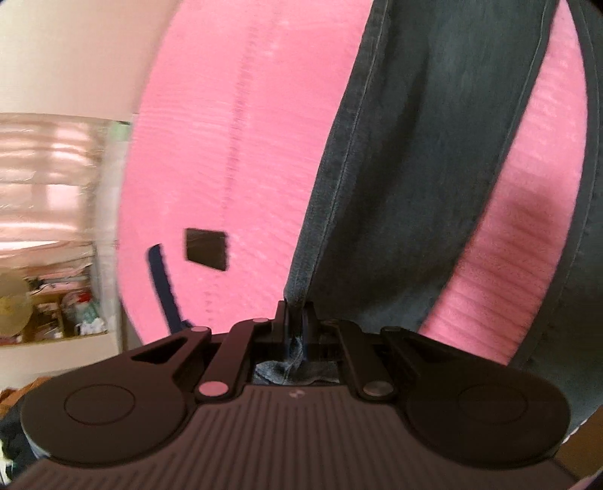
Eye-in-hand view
Q: Give me the direct distance from the navy strip @ [162, 287] to pixel [533, 253].
A: Around 0.714 m.
Q: farther from camera: pixel [265, 299] or pixel [103, 100]?
A: Pixel [103, 100].
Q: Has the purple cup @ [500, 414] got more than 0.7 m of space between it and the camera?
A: Not in this picture.
Q: Is a pink ribbed blanket visible?
A: Yes.
